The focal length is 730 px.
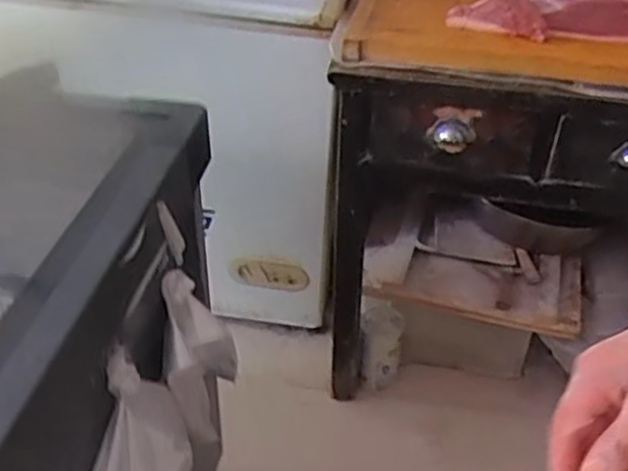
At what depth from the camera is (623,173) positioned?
4.255 feet

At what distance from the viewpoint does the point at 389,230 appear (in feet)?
5.936

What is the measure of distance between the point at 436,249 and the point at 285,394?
0.516 metres

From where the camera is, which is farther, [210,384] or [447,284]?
[447,284]

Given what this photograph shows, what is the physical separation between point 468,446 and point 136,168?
120.2cm

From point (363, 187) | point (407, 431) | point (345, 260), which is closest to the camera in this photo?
point (363, 187)

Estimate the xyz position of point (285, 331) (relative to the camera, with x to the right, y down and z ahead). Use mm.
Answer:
(-76, 261, 2004)

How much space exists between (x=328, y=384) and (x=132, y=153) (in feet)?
3.314

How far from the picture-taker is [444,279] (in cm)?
169.5

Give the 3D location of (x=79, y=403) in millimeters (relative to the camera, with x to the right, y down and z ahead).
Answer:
(-231, 166, 741)

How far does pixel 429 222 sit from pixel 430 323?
0.252 metres

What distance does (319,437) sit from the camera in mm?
1788

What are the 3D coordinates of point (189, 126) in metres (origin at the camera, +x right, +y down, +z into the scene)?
(-0.171, -0.151, 1.016)

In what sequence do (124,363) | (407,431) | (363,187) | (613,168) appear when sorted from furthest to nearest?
1. (407,431)
2. (363,187)
3. (613,168)
4. (124,363)

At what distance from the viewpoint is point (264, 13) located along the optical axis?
4.746 ft

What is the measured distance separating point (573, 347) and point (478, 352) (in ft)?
0.784

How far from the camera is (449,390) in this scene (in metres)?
1.839

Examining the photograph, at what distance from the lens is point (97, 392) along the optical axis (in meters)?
0.773

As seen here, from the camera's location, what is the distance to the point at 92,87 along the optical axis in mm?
1713

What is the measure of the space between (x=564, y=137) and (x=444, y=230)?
594 millimetres

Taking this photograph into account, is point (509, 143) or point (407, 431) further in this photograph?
point (407, 431)

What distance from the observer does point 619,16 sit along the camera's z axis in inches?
51.50
